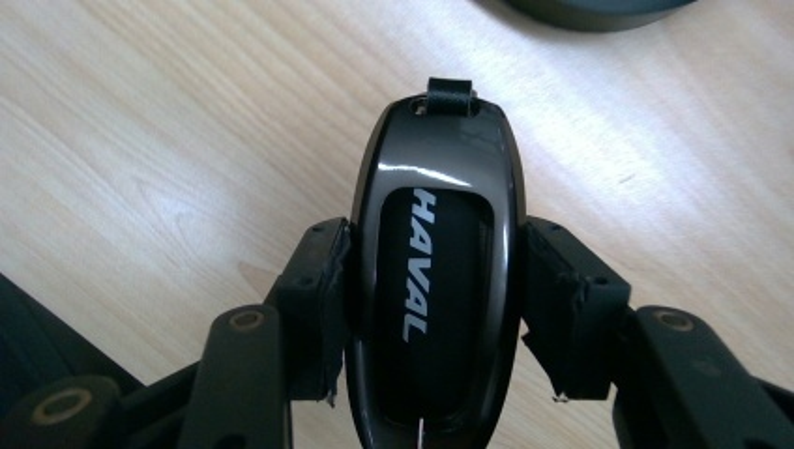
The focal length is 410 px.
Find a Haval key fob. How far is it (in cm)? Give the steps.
Pixel: (433, 309)
Edge pixels: (354, 260), (511, 268)
Apparent size = sqrt((511 - 354)^2 + (268 - 260)^2) = 157 px
Real size ≈ 3.2 cm
Distance from the camera = focal length * real size / apparent size = 410 * 3.2 / 157 = 8.4 cm
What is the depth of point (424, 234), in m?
0.08
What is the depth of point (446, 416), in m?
0.09
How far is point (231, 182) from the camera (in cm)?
22.1
